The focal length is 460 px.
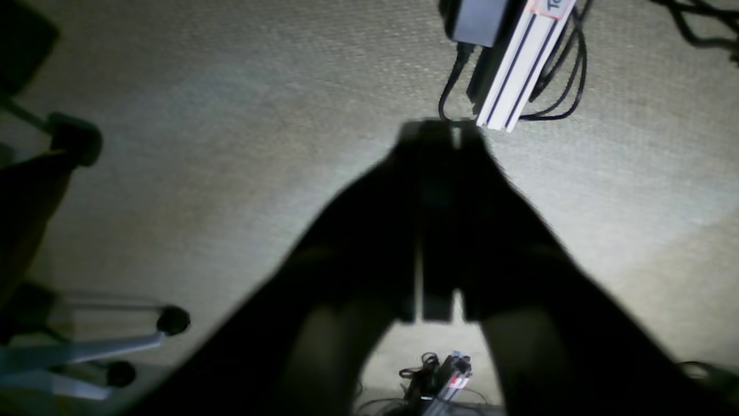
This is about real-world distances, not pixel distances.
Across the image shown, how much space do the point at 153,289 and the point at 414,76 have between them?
72.8 centimetres

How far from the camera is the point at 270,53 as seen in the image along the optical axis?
629 mm

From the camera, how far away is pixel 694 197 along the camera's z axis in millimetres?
677

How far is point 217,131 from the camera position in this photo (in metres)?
0.726

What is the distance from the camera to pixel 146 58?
657mm

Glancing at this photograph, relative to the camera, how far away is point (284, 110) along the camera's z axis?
2.257ft

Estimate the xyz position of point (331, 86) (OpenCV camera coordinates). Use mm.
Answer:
(-49, -168, 651)

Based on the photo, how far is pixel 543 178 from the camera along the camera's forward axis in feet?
2.250

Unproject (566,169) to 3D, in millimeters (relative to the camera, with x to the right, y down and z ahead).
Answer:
(301, -59, 670)

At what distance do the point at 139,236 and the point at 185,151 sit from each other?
9.65 inches

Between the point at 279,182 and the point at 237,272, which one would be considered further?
the point at 237,272

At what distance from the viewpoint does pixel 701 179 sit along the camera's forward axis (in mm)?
652

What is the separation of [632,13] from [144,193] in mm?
783

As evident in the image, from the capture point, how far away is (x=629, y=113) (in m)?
0.590

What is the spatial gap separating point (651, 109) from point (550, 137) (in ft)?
0.463

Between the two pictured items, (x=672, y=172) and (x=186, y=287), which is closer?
(x=672, y=172)

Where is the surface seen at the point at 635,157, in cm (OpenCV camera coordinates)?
(39.9, -7.6, 64.0)

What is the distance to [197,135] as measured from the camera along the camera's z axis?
73.5 cm

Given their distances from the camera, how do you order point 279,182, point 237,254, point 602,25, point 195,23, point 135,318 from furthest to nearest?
point 135,318
point 237,254
point 279,182
point 195,23
point 602,25

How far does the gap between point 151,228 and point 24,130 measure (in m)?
0.236

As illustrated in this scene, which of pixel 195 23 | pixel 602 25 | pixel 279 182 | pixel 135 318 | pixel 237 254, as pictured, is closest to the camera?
pixel 602 25

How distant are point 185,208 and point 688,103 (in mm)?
809

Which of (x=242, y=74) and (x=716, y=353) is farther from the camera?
(x=716, y=353)
